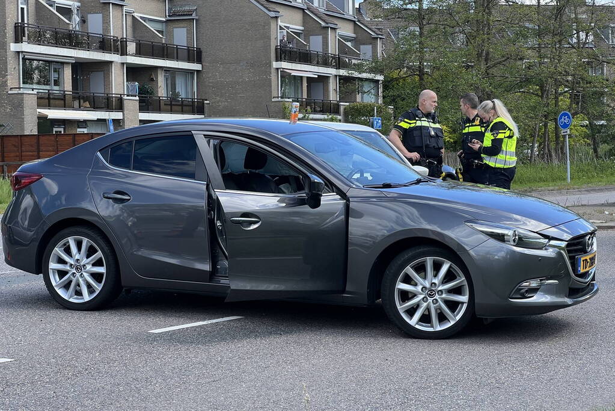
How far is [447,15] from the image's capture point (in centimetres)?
3291

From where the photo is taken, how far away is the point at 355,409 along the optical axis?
4.75 m

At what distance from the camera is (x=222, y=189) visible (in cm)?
692

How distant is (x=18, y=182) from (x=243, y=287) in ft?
8.15

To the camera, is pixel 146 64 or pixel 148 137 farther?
pixel 146 64

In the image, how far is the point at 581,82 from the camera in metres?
36.3

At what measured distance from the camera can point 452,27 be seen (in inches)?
1302

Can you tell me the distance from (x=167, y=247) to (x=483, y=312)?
2.48m

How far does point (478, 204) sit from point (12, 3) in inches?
1644

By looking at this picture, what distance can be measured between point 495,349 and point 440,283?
0.57 m

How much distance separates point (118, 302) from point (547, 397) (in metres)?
4.21

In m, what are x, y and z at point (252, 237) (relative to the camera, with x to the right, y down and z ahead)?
(-0.40, 0.24, 6.65)

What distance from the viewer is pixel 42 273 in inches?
303

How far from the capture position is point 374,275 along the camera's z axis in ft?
21.2

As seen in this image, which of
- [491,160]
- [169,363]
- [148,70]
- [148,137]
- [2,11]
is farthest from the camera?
[148,70]

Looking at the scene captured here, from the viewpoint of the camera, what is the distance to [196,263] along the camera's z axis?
6.98 metres

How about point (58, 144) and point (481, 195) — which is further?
point (58, 144)

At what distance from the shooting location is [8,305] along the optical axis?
7.95 metres

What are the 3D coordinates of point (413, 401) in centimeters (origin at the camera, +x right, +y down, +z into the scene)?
(57, 104, 489)

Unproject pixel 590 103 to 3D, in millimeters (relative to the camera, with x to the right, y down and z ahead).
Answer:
(11562, -4173, 37406)

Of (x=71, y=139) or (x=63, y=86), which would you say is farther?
(x=63, y=86)

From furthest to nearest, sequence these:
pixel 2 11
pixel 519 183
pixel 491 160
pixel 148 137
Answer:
pixel 2 11 → pixel 519 183 → pixel 491 160 → pixel 148 137

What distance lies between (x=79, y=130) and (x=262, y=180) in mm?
43326
